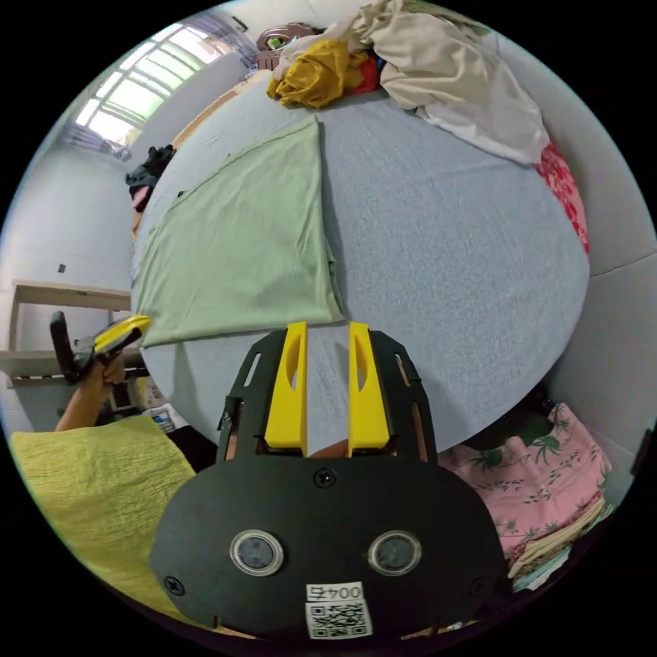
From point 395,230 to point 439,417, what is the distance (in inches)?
8.99

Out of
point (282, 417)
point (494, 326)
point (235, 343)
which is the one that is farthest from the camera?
point (235, 343)

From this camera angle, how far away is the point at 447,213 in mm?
182

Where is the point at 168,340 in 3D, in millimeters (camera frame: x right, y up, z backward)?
(-381, -13, -359)

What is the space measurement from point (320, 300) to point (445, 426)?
210 millimetres

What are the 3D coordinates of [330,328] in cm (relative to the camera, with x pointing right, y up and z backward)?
(0.2, 0.9, -23.2)

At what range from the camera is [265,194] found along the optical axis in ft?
0.825

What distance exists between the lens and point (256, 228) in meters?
0.255

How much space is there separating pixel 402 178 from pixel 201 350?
43.4cm

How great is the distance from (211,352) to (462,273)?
0.397 metres

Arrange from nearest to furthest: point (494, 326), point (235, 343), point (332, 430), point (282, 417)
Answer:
1. point (282, 417)
2. point (494, 326)
3. point (332, 430)
4. point (235, 343)

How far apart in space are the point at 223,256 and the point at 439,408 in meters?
0.391

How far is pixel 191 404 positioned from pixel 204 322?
19.6 cm

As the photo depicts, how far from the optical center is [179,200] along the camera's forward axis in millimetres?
360

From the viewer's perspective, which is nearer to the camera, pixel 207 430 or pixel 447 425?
pixel 447 425

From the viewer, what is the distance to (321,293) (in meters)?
0.207

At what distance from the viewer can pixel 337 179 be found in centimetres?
22.7

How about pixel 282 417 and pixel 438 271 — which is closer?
pixel 282 417

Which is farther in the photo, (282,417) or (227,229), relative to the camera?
(227,229)

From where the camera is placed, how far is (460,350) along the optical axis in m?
0.183

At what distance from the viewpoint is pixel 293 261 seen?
22.4 cm

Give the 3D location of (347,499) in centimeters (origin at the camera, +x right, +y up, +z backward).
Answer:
(0.5, -4.5, -4.0)

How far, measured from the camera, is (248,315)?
256 millimetres
